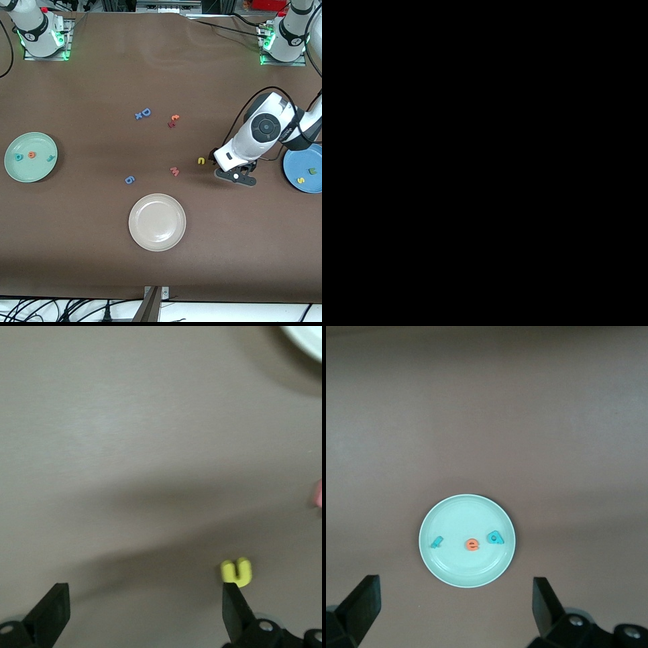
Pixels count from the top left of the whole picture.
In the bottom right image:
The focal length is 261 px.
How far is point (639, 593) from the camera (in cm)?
56.2
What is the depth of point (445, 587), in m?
0.57
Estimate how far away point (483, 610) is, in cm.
57.4
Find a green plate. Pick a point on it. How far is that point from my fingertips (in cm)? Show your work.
Where the fingertips would meet: pixel (459, 582), depth ≈ 16.4 cm
Green plate: pixel (468, 570), depth ≈ 55.8 cm
Ahead = object depth - fingertip depth = 55.8 - 16.4 = 39.4 cm
Right of the fingertips ≈ -0.5 cm
Down from the fingertips ≈ 11.9 cm
Total distance = √(ahead² + right² + down²) = √(39.4² + (-0.5)² + 11.9²) = 41.2 cm
